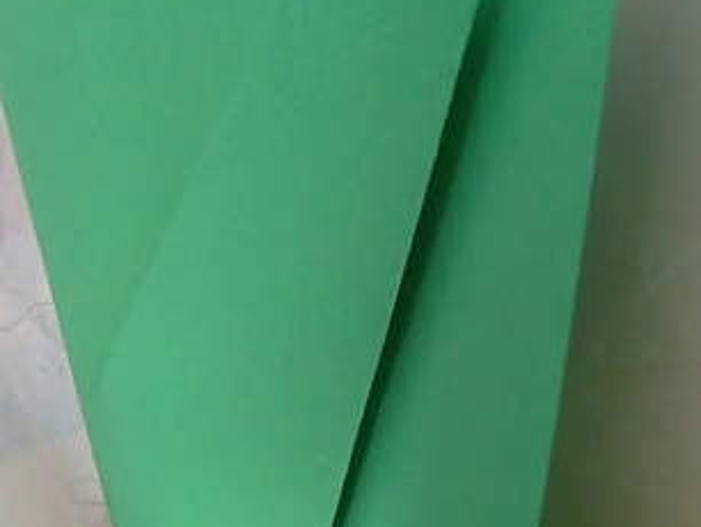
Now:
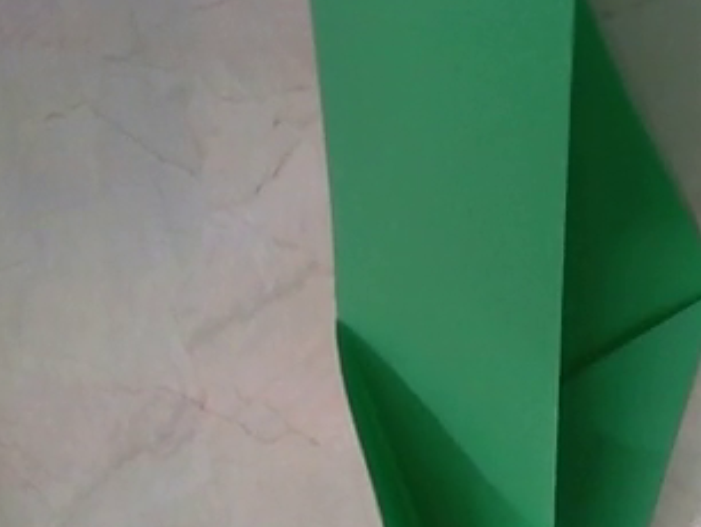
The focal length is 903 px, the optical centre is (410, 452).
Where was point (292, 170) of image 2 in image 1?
out of view
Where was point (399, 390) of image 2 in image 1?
moved
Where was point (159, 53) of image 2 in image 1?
out of view
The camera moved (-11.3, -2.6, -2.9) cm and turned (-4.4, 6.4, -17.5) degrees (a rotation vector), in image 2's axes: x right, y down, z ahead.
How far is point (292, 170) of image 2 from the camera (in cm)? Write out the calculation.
Same point in image 1: out of view, so can't triangulate
Depth ≈ 22.4 cm
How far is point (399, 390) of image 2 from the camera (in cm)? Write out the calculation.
Same point in image 1: it moved, so can't triangulate
Depth ≈ 19.9 cm
